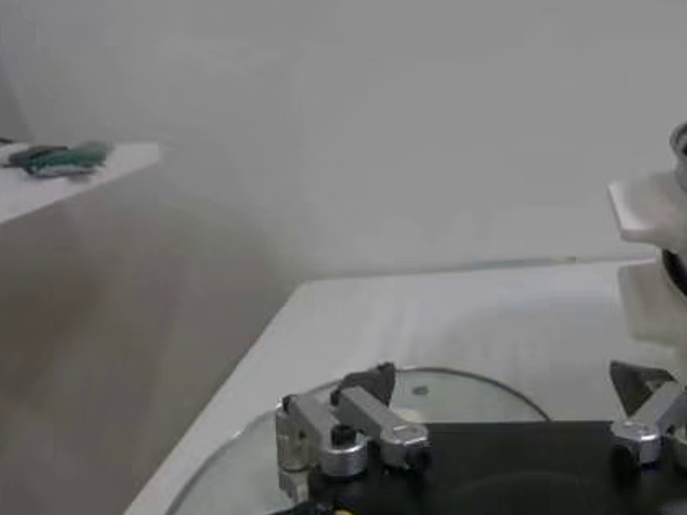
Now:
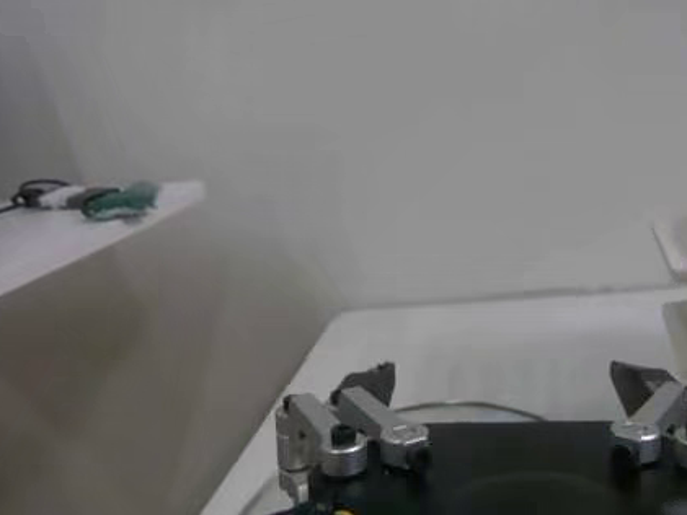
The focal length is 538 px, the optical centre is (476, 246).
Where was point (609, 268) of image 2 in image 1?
[574, 238]
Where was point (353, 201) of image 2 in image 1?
[316, 166]
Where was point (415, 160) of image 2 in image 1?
[380, 125]
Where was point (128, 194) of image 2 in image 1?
[76, 153]
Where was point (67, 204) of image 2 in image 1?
[10, 162]
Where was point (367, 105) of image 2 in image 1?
[331, 67]
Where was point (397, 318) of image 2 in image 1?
[361, 286]
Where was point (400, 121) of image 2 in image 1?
[365, 85]
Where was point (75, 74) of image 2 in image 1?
[17, 25]
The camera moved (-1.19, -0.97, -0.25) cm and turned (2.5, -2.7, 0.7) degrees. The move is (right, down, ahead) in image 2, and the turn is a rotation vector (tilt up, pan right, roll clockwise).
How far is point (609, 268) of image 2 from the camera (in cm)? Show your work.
In image 1: (574, 238)
Lens distortion: small
Without the rotation = (574, 238) rotated by (-2.5, 2.7, -0.7) degrees = (601, 260)
Parallax in x = 601 − 609 = -8 px, too small to triangulate
Depth by eye ≈ 67.8 cm
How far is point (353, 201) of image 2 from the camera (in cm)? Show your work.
In image 1: (316, 166)
Lens distortion: small
Without the rotation = (316, 166) rotated by (-2.5, 2.7, -0.7) degrees = (343, 192)
Parallax in x = 343 − 353 = -10 px
Pixels from centre = 343 − 476 = -133 px
Depth = (focal length × move right − pixels from centre × move ahead) ÷ parallax = (538 × (-1.19) − (-133) × (-0.25)) ÷ (-10) = (-640.22 − 33.25) ÷ (-10) = -673.47 ÷ (-10) = 67.3 cm
